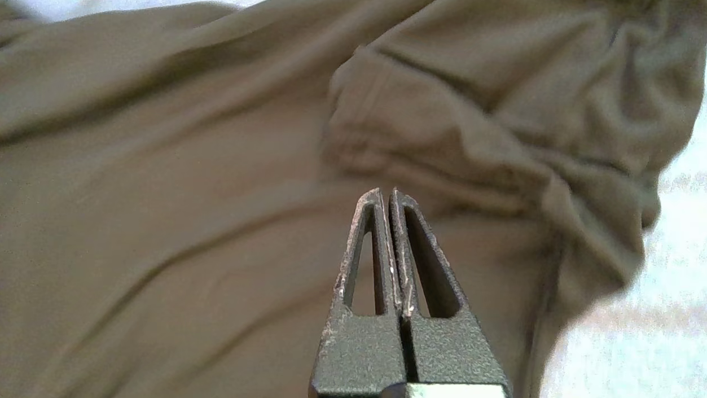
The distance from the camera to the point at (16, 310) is 302mm.
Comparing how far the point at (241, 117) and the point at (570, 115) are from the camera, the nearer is the point at (570, 115).
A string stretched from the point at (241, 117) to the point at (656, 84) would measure 251mm.
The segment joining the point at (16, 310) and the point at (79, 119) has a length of 168mm.
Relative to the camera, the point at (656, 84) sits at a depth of 191mm.
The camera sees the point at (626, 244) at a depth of 191mm.
